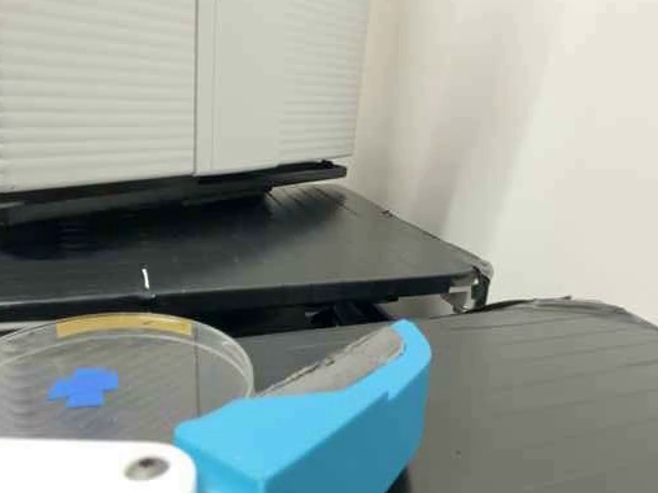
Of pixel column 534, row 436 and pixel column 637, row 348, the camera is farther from pixel column 637, row 348.
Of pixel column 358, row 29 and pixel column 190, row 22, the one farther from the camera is pixel column 358, row 29.
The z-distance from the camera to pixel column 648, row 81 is 0.31 metres.
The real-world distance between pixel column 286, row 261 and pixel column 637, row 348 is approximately 0.19 metres.
